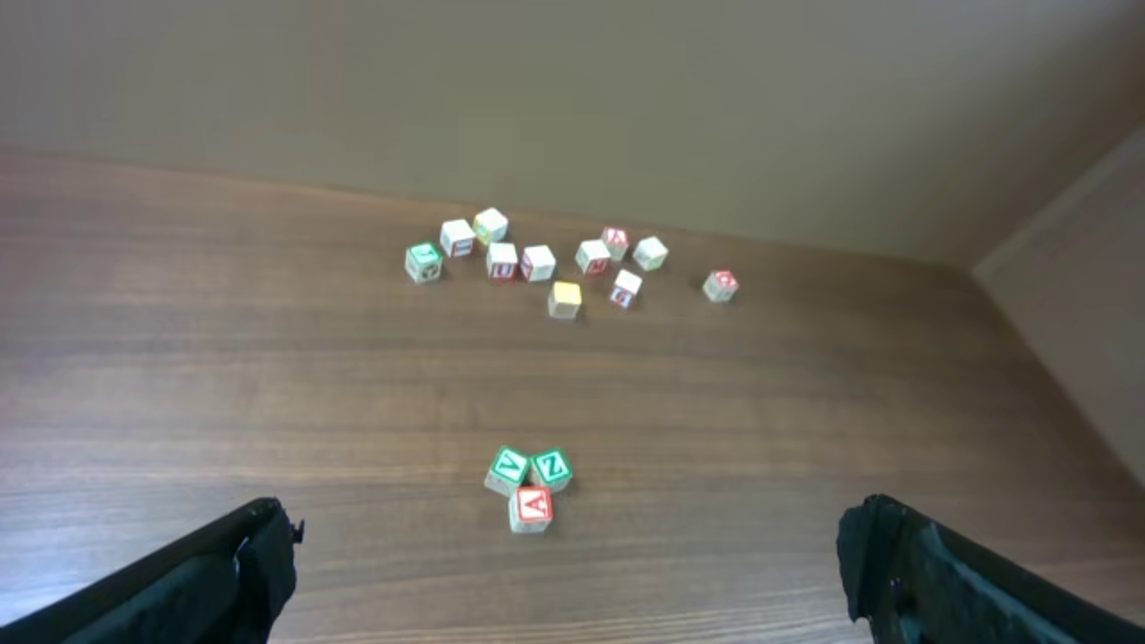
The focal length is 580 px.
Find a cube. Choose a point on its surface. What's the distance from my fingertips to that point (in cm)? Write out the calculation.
Where the fingertips would meet: at (568, 530), depth ≈ 9.5 cm
Cube: at (507, 473), depth ≈ 51.2 cm
Forward = object depth - fingertip depth = 51.2 - 9.5 = 41.7 cm
Right of the fingertips ≈ -5.8 cm
Down from the fingertips ≈ 9.7 cm
Straight-line distance = √(forward² + right² + down²) = √(41.7² + (-5.8)² + 9.7²) = 43.2 cm
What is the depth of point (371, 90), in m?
0.629
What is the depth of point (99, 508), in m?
0.432
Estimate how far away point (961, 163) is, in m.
0.841
